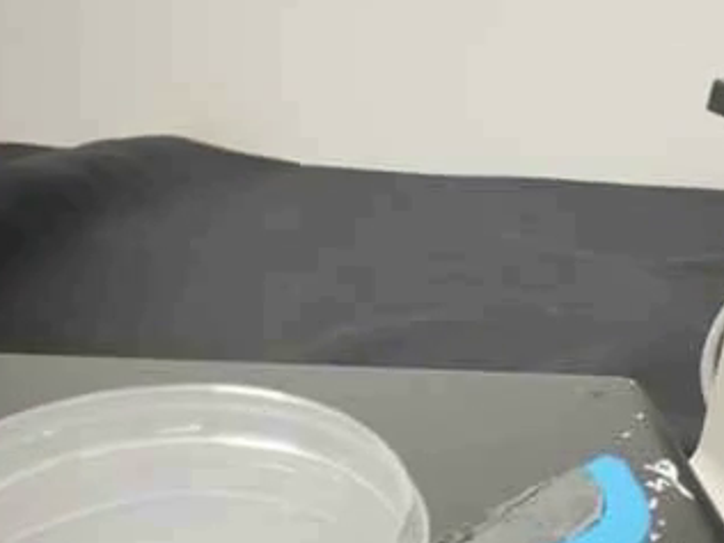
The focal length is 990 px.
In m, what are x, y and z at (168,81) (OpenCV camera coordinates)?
(-0.208, -0.205, 1.164)

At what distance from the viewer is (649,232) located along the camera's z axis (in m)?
0.921

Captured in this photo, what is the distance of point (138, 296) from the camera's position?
2.366 ft

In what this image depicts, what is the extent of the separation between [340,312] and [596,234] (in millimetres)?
313

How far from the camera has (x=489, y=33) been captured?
1.086 metres

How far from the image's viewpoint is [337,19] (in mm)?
1110

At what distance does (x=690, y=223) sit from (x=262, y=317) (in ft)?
1.553

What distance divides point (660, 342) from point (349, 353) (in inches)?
8.36

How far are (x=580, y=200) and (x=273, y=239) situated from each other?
0.348 meters

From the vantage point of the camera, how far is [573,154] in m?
1.110

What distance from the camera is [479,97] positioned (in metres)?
1.109

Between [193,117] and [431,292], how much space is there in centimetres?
51.5

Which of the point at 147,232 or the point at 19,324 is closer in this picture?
the point at 19,324

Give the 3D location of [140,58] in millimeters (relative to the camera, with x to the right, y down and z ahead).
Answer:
(-236, -228, 1161)

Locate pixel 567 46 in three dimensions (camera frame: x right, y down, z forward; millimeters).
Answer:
(220, -239, 1077)

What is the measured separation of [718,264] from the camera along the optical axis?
0.834 metres

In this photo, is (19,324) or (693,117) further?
(693,117)

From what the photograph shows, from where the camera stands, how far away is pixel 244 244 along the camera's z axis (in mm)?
849

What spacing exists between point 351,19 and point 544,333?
1.779 feet

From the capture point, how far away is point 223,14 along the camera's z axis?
44.50 inches
